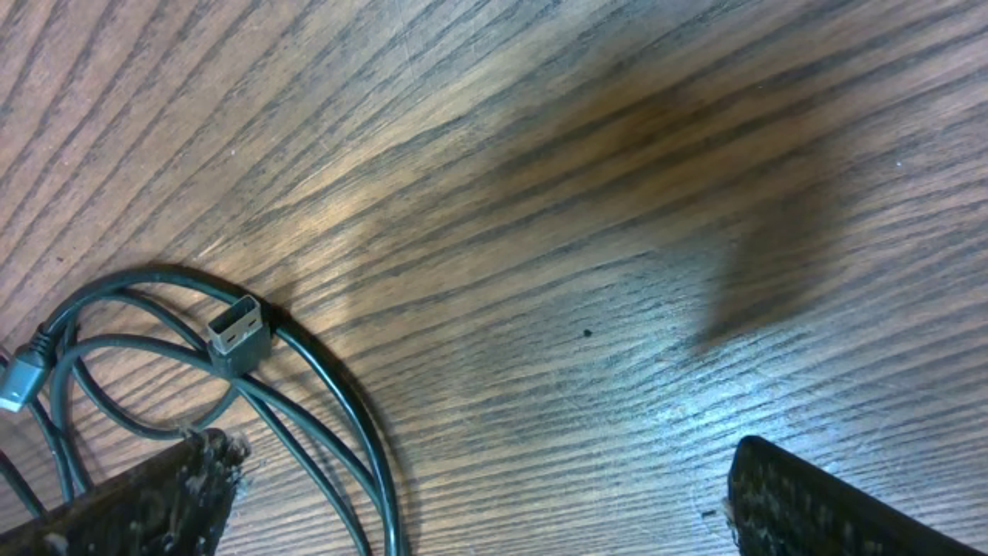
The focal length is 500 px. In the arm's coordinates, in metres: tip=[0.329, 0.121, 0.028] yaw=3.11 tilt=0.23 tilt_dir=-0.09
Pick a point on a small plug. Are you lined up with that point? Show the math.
Small plug: pixel (238, 329)
Where the gripper would land: (523, 357)
Error right in the image ≈ -0.072 m
Error up in the image ≈ 0.006 m
Image right, in the arm's axes = (cos(yaw), sin(yaw)) = (cos(3.11), sin(3.11)) = (-1.000, 0.032)
Image up, in the arm's axes = (-sin(yaw), cos(yaw)) = (-0.032, -1.000)
Move = error right * image right + error up * image up = -0.072 * (-1.000, 0.032) + 0.006 * (-0.032, -1.000) = (0.072, -0.008) m
New position = tip + move = (0.329, 0.121) + (0.072, -0.008) = (0.401, 0.113) m
Length of the move = sqrt(0.072^2 + (-0.008)^2) = 0.072 m
Lined up (within 0.02 m)? 0.072 >= 0.02, so no
